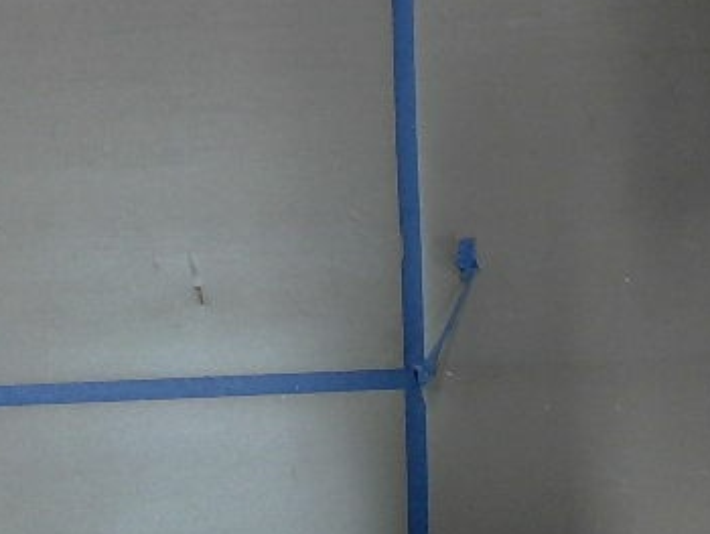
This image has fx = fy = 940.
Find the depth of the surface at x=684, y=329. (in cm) 45.0 cm.
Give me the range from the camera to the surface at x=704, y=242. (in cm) 44.8 cm.
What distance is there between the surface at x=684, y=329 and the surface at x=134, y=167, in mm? 274 mm.
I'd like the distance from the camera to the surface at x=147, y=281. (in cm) 45.2 cm.
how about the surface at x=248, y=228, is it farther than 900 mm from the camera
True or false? False.
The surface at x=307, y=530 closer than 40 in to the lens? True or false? True.
